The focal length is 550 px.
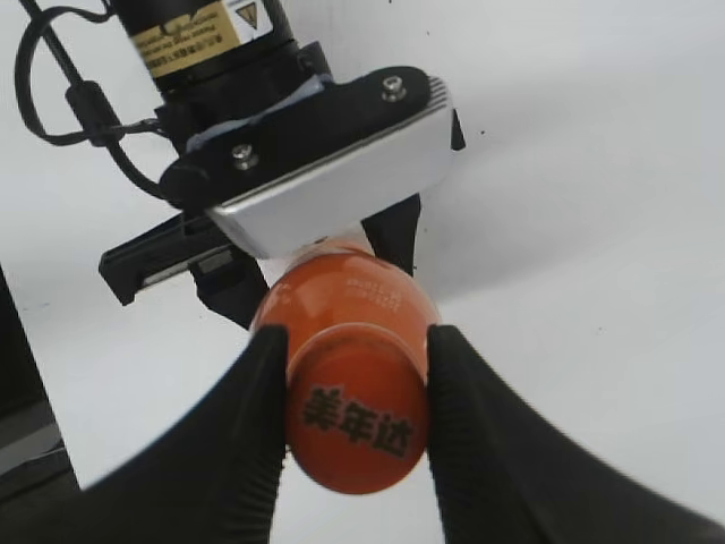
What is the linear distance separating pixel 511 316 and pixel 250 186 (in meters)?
0.279

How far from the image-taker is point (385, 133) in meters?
0.175

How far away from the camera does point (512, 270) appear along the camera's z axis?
15.69 inches

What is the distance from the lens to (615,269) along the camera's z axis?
405 millimetres

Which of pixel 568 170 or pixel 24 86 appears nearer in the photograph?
pixel 24 86

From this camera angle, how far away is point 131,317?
367mm

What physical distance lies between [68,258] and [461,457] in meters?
0.343

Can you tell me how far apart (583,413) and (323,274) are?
0.303 metres

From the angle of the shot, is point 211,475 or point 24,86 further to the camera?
point 24,86

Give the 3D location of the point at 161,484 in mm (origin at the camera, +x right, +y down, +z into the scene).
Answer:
(-24, 28, 67)

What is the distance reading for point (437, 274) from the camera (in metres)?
0.393

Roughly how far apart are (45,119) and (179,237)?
6.49 inches

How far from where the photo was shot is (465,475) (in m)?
0.083

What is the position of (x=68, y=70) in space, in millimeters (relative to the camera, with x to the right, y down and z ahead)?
(-143, -87, 269)

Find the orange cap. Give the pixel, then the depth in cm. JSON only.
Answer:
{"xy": [359, 423], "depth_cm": 11.9}

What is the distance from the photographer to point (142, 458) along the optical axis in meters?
0.072

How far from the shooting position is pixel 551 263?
1.315 feet

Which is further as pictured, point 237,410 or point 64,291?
point 64,291
